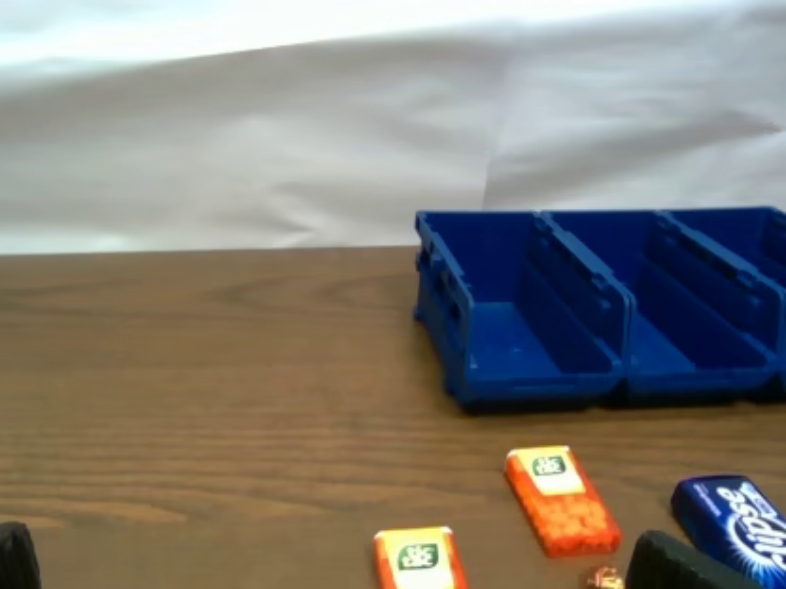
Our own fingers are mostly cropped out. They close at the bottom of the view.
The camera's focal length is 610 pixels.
Q: would 92 millimetres of forward travel leave the gripper short of the blue pack
Answer in JSON.
A: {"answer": true}
Q: how much left or right till im lined up with the blue pack
Use millimeters. Answer in JSON. Count right as positive.
A: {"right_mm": 188}
